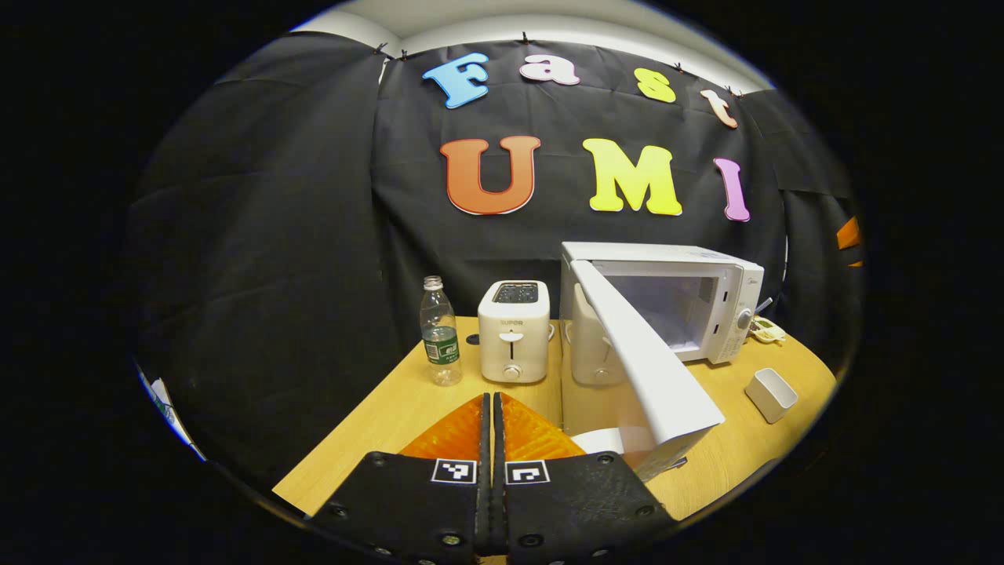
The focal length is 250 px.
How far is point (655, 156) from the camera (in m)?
0.623
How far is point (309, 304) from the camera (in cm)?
51.0
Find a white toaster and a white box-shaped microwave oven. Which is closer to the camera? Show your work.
White toaster: at (514, 311), depth: about 37.7 cm
White box-shaped microwave oven: at (688, 311), depth: about 43.9 cm
Compare the depths: 37.7 < 43.9
Closer to the camera: white toaster
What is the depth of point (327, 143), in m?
0.461
